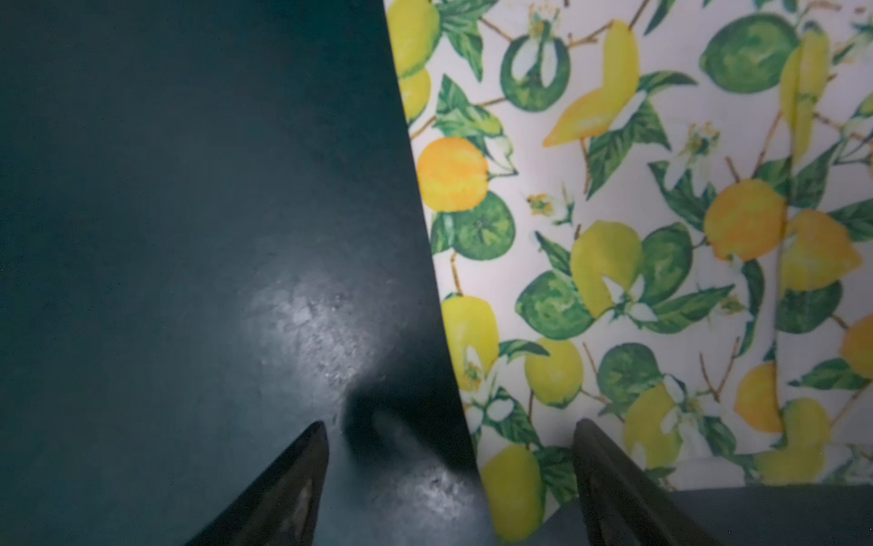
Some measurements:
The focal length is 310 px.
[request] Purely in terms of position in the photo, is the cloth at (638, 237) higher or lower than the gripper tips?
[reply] The cloth at (638, 237) is higher in the photo.
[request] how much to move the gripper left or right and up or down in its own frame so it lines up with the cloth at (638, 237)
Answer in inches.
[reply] You'd move 2.3 inches to the right and 2.1 inches up.
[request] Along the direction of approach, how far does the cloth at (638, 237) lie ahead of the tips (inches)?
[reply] Still 1.0 inches.
